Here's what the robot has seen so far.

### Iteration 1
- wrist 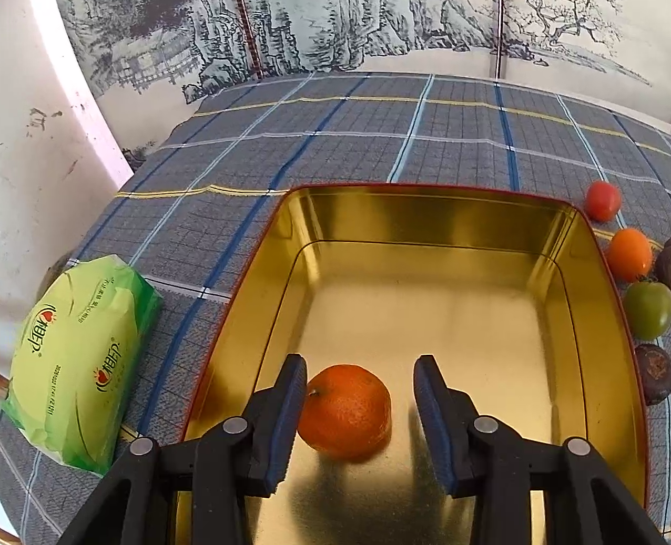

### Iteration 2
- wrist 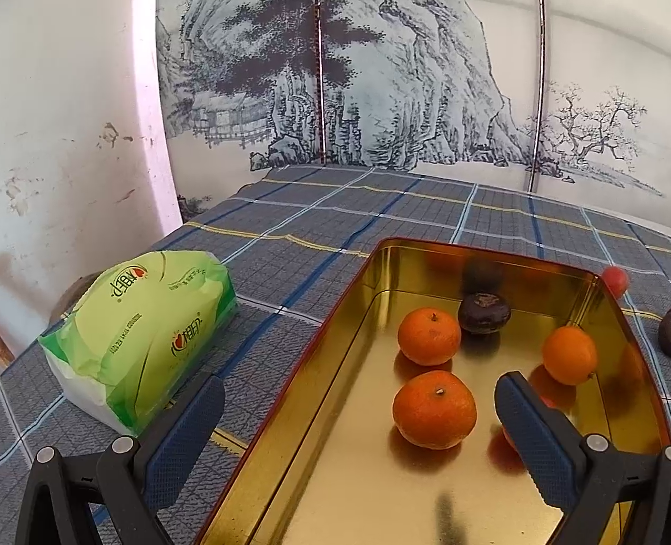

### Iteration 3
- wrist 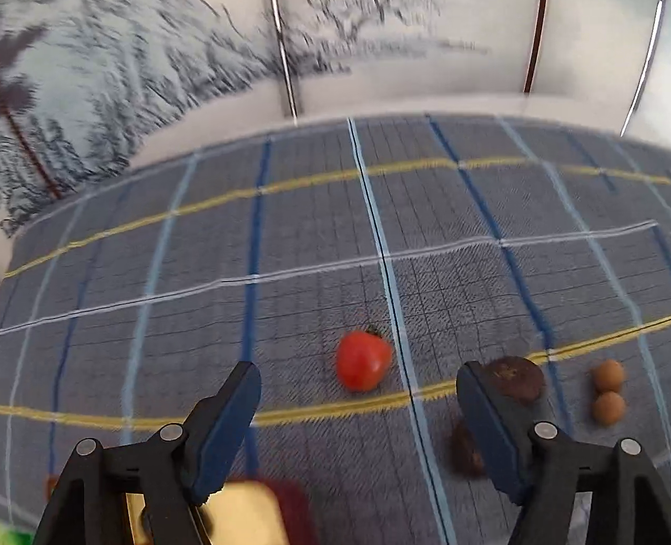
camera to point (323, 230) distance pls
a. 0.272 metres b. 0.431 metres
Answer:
a
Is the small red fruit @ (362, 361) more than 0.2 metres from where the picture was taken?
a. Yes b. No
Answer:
b
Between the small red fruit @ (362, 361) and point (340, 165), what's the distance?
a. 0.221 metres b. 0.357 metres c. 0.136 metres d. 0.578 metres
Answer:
a
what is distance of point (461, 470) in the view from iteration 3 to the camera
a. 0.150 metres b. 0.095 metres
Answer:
a
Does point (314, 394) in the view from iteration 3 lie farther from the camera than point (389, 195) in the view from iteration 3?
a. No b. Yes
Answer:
a
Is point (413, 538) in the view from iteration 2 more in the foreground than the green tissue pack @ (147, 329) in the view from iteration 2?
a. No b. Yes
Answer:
b
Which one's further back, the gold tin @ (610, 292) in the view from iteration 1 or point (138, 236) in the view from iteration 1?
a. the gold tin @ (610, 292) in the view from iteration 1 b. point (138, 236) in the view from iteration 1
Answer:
b
